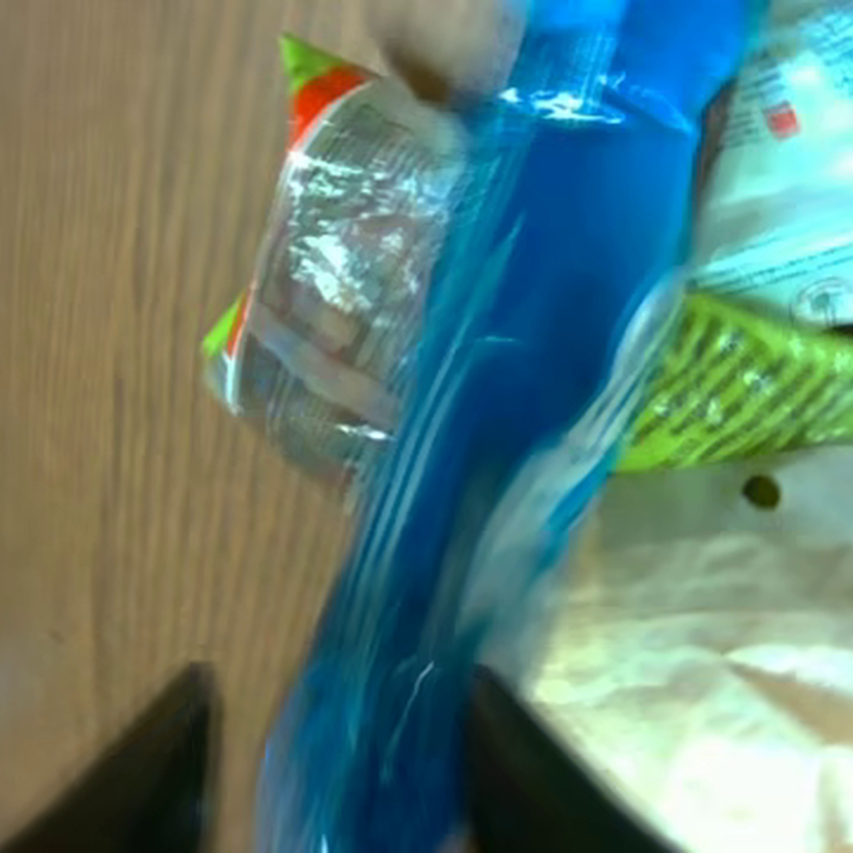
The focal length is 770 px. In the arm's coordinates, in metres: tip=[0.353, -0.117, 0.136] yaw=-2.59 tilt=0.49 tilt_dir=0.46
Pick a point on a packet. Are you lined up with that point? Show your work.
Packet: at (818, 676)
Where the gripper would land: (581, 377)
Error right in the picture ≈ 0.068 m
Error up in the picture ≈ -0.054 m
Picture right, in the arm's axes = (cos(yaw), sin(yaw)) = (cos(-2.59), sin(-2.59)) = (-0.852, -0.524)
Picture up, in the arm's axes = (-sin(yaw), cos(yaw)) = (0.524, -0.852)
Move = error right × picture right + error up × picture up = 0.068 × (-0.852, -0.524) + (-0.054) × (0.524, -0.852) = (-0.086, 0.010) m
Goal = tip + move = (0.353, -0.117) + (-0.086, 0.010) = (0.267, -0.107) m
Length of the move = √((-0.086)² + 0.010²) = 0.087 m
Lined up (within 0.02 m)? 0.087 ≥ 0.02, so no
